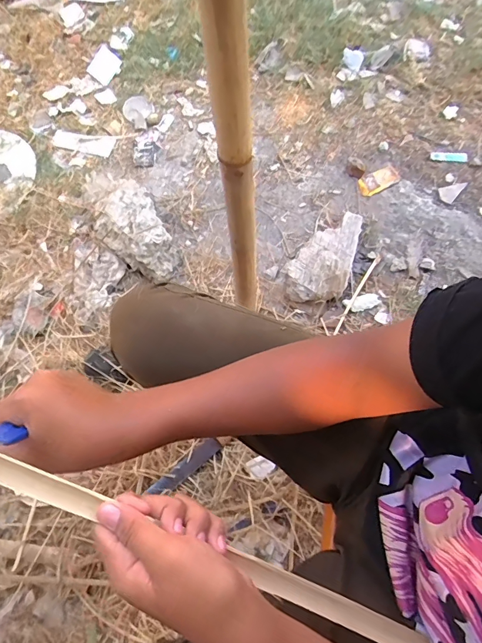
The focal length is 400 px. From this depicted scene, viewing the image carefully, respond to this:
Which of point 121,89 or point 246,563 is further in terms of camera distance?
point 121,89

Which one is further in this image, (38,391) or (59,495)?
(38,391)

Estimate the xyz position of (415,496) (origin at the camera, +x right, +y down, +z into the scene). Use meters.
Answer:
(0.155, 0.156, 0.354)

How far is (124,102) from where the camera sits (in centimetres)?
122.9

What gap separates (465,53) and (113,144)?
3.515 feet

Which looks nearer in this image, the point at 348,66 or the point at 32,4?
the point at 348,66

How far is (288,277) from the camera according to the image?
88.1 centimetres

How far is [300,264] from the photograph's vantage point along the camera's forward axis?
0.885m

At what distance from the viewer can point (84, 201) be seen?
3.557 feet

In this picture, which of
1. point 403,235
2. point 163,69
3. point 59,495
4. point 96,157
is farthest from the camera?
point 163,69

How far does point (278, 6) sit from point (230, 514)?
1.471m

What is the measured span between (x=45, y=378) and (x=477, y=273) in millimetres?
941

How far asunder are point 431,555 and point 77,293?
0.883m

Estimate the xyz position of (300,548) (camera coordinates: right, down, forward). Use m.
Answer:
(0.105, 0.399, 0.701)

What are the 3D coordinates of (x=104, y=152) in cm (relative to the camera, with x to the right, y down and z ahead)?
(-40.3, -49.8, 117.5)

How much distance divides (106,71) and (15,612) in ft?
4.650

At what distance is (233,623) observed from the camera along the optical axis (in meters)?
0.252

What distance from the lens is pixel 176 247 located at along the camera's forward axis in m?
1.016

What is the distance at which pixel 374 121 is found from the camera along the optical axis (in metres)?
1.141

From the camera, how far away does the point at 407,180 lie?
1037 millimetres

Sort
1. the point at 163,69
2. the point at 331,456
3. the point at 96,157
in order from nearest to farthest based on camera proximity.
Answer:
the point at 331,456
the point at 96,157
the point at 163,69

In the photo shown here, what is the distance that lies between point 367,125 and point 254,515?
1060 millimetres

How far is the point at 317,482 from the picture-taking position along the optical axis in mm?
446
